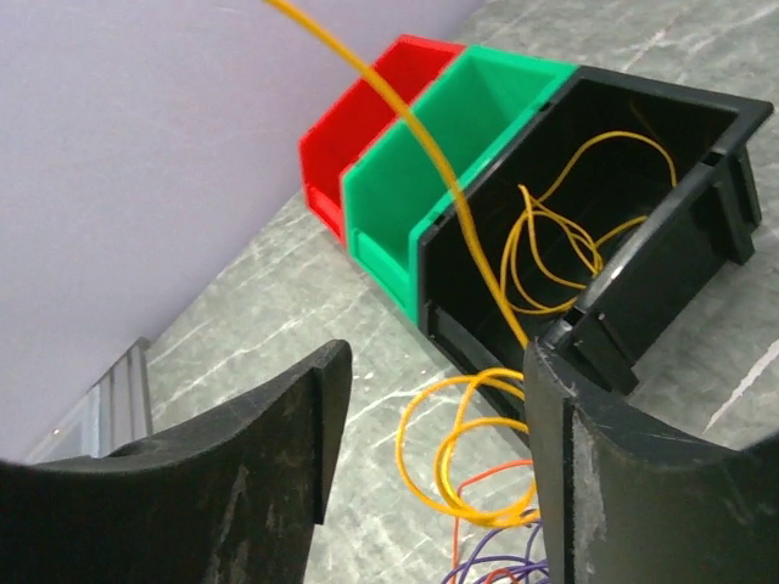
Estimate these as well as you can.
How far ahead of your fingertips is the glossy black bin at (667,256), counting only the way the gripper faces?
8.2 cm ahead.
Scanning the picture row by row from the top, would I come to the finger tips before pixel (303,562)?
Yes.
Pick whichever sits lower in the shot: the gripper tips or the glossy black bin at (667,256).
In the shot, the gripper tips appear lower than the glossy black bin at (667,256).
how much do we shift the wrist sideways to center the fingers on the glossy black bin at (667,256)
Looks like 10.0 cm to the right.
